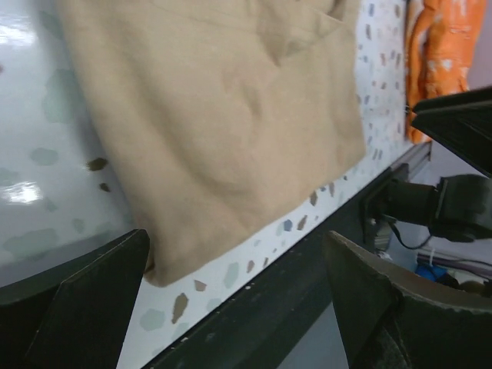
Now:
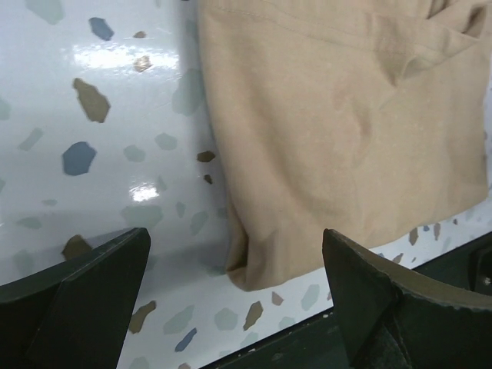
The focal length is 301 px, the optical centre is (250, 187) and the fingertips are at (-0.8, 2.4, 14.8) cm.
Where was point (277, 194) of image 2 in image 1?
[180, 184]
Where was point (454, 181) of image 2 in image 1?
[340, 144]
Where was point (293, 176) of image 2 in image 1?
[194, 164]
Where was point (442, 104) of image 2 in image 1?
[322, 78]
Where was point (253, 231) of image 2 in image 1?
[162, 229]
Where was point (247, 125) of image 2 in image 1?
[137, 117]
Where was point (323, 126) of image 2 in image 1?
[216, 110]
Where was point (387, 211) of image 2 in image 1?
[288, 182]
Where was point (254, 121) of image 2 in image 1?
[144, 112]
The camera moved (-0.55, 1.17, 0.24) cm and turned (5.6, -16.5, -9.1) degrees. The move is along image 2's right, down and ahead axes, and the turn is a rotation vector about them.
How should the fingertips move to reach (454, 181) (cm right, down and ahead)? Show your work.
Match in image 1: (340, 144)
Lens distortion: small
With the camera's turn undone = (340, 144) rotated by (-5.6, 16.5, 9.1) degrees = (450, 194)
Parallax in y = 194 − 181 = 13 px
Pixels from centre = 194 − 187 = 7 px
Depth = (focal length × move down − pixels from centre × move ahead) / parallax = (301 × 1.17 − 7 × 0.24) / 13 = (352.17 − 1.68) / 13 = 350.49 / 13 = 27.0 cm
Right of the camera ≈ 18.6 cm
Down from the camera ≈ -0.5 cm
From the fingertips = (right, down, depth) − fingertips = (18.6, -0.5, 27.0) − (-0.8, 2.4, 14.8) = (19.4, -2.9, 12.2) cm
Is that point where the fingertips would close? no
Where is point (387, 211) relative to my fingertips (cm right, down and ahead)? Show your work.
Match in image 1: (288, 182)
Lens distortion: small
With the camera's turn undone = (288, 182) rotated by (-5.6, 16.5, 9.1) degrees = (380, 226)
Parallax in y = 226 − 211 = 15 px
Pixels from centre = 226 − 187 = 39 px
Depth = (focal length × move down − pixels from centre × move ahead) / parallax = (301 × 1.17 − 39 × 0.24) / 15 = (352.17 − 9.36) / 15 = 342.81 / 15 = 22.9 cm
Right of the camera = (x − centre x) × depth / focal length = (387 − 250) × 22.9 / 301 = 10.4 cm
Down from the camera = (y − centre y) × depth / focal length = (211 − 187) × 22.9 / 301 = 1.8 cm
From the fingertips = (right, down, depth) − fingertips = (10.4, 1.8, 22.9) − (-0.8, 2.4, 14.8) = (11.2, -0.6, 8.1) cm
Is that point where the fingertips would close? no
